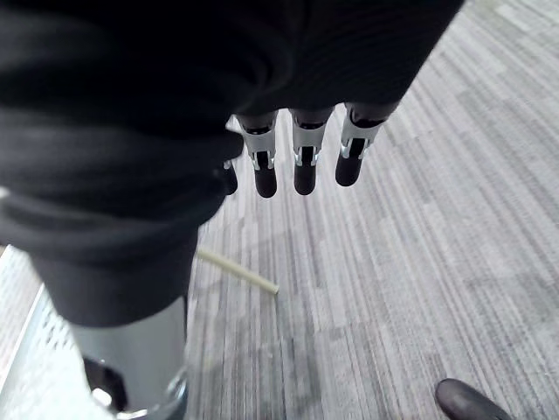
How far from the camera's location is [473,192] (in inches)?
24.47

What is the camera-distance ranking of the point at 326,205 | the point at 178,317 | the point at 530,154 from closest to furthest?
the point at 178,317
the point at 530,154
the point at 326,205

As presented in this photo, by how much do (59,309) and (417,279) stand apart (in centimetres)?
65.5

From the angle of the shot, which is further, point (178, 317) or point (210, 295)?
point (210, 295)

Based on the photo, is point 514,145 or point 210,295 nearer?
point 514,145

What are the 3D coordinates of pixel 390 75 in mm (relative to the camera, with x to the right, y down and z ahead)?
(34, -40, 76)

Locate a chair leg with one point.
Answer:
[238, 271]

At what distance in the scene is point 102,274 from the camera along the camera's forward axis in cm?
8.3

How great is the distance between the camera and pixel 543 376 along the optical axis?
1.396 feet

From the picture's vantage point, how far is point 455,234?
60.2 cm

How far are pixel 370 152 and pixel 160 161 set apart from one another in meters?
0.868

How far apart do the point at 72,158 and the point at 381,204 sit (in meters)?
0.760

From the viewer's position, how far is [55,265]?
0.266ft

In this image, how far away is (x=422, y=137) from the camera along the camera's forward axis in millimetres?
761

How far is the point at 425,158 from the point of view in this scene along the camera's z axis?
2.381ft

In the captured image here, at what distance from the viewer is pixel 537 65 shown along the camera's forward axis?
0.680 metres

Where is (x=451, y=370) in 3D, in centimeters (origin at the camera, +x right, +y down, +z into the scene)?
(33.3, 26.5, 49.8)

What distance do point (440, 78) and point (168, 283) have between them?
1.016 m
